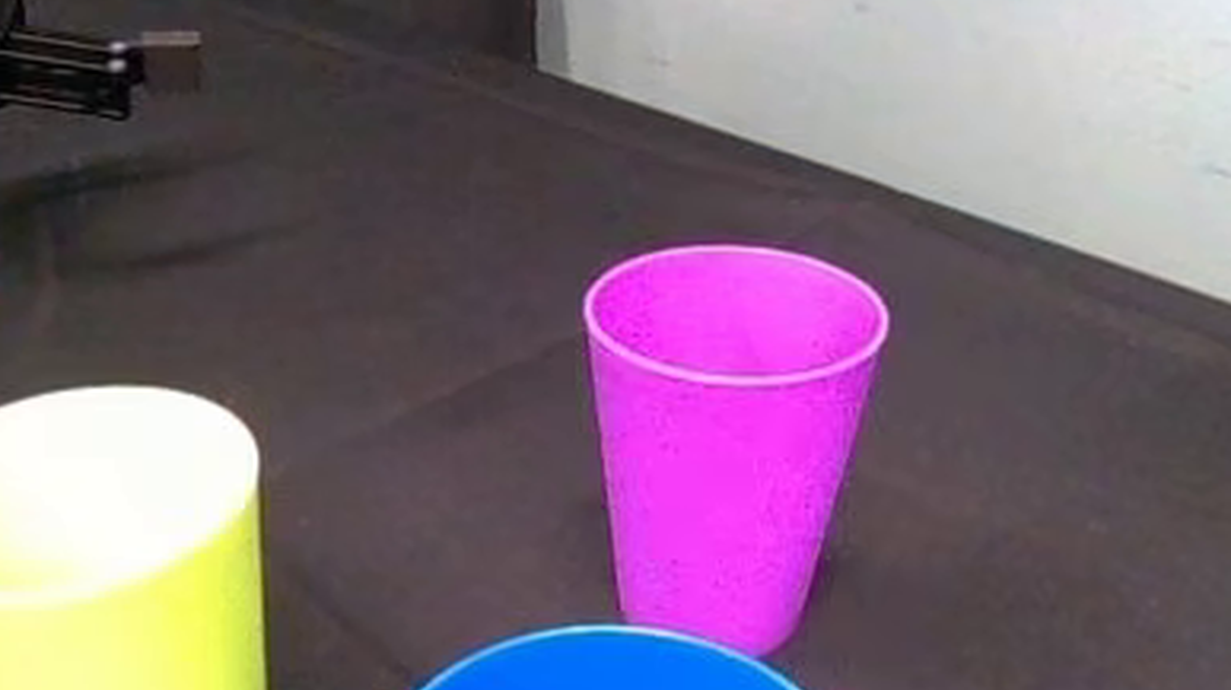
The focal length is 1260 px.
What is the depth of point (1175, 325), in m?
0.43
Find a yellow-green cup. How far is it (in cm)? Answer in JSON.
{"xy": [65, 542], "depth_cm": 23.9}
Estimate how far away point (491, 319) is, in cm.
43.9
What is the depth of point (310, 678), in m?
0.29
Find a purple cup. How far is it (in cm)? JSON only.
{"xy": [736, 351], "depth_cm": 30.3}
